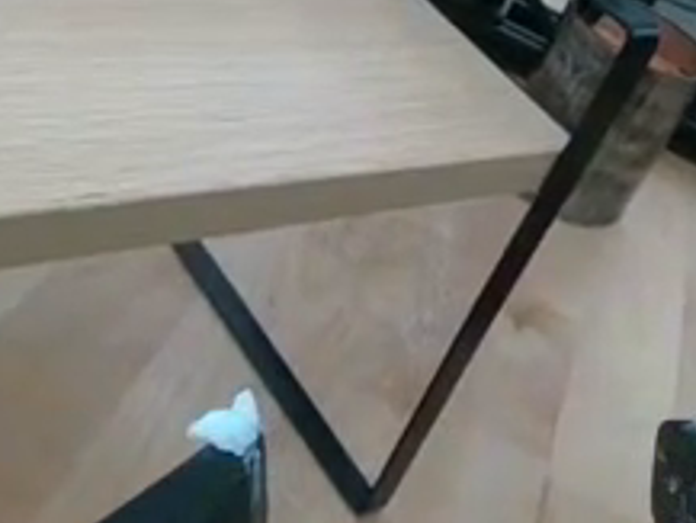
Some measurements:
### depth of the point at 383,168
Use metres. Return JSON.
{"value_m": 0.205}

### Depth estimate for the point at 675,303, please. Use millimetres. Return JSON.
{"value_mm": 491}

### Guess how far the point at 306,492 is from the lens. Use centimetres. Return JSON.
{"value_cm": 33.1}

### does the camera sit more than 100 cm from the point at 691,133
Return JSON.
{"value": false}

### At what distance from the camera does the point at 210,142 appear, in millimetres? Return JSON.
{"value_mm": 192}

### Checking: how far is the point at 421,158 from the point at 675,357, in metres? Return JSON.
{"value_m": 0.284}

